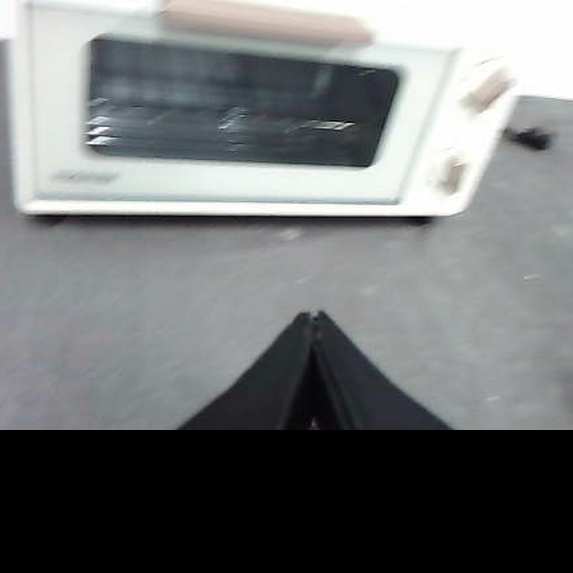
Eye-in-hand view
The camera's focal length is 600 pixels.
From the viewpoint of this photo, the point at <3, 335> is 37.4 cm away.
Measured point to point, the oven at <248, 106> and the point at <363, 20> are 10.0 cm apart.
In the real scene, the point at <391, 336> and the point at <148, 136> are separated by 22.4 cm, point to point.
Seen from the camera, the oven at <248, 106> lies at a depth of 43.1 cm.
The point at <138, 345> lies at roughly 38.6 cm from the camera.
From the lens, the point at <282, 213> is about 49.0 cm away.
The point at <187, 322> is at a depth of 40.9 cm.
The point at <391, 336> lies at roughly 43.4 cm from the camera.
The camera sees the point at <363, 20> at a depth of 39.5 cm.
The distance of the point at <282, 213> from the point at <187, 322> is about 12.6 cm.
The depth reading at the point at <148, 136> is 42.3 cm.
